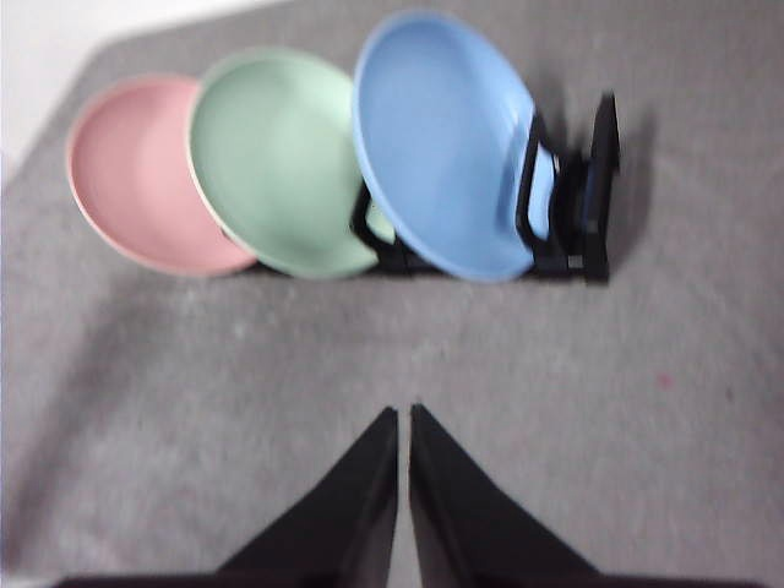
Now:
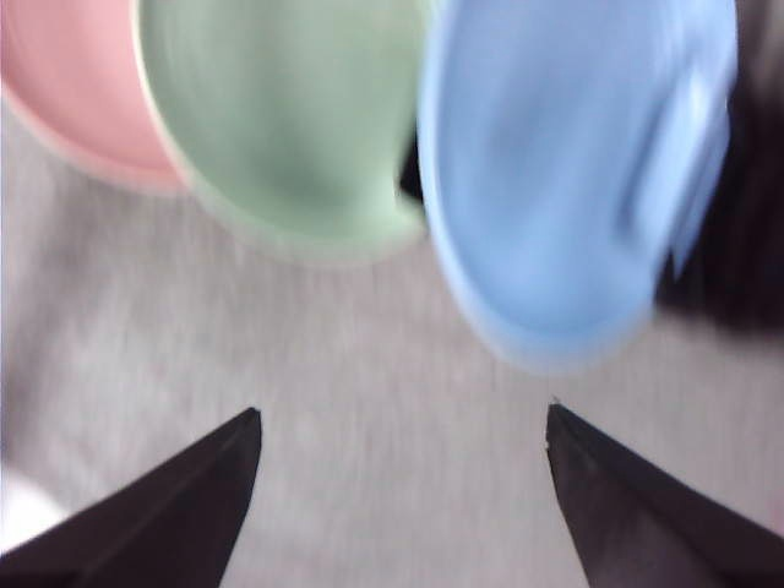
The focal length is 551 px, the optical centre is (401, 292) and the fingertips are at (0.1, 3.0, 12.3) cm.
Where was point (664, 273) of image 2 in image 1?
[538, 245]
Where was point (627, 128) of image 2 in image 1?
[492, 174]
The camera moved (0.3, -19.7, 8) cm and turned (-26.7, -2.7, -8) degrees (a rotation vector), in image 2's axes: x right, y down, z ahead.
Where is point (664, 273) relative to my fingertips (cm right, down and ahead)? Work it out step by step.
In image 1: (538, 245)
Lens distortion: small
Without the rotation = (538, 245) rotated by (26.7, 2.7, 8) degrees = (617, -21)
Parallax in y = -21 − 273 = -294 px
Pixels from centre = -21 − 292 = -313 px
Depth = (focal length × move down − pixels from centre × move ahead) ÷ parallax = (551 × (-19.7) − (-313) × 8) ÷ (-294) = (-10854.7 − (-2504)) ÷ (-294) = -8350.7 ÷ (-294) = 28.4 cm
Right of the camera ≈ 13.4 cm
Down from the camera ≈ -1.0 cm
From the fingertips = (right, down, depth) − fingertips = (13.4, -1.0, 28.4) − (0.1, 3.0, 12.3) = (13.3, -4.0, 16.1) cm
Between the fingers? no
